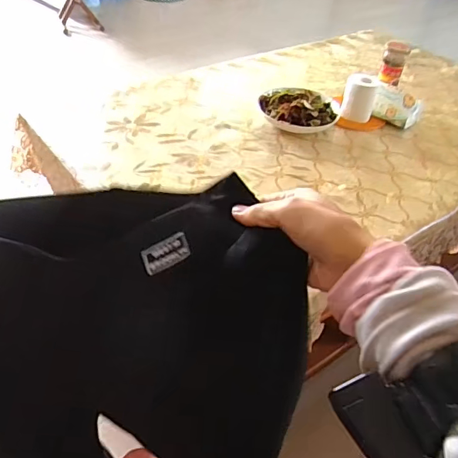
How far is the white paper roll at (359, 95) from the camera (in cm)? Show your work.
Endpoints: (364, 73), (353, 122)
Physical size ≈ 12.1 cm
Size in the image = √((364 − 353)² + (122 − 73)²) = 50 px
Focal length ≈ 460 px
Distance = focal length × physical size / size in the image = 460 × 12.1 / 50 = 111.3 cm
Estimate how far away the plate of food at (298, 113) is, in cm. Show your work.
Endpoints: (259, 108), (339, 108)
Physical size ≈ 19.2 cm
Size in the image = 339 − 259 = 80 px
Distance = focal length × physical size / size in the image = 460 × 19.2 / 80 = 110.4 cm
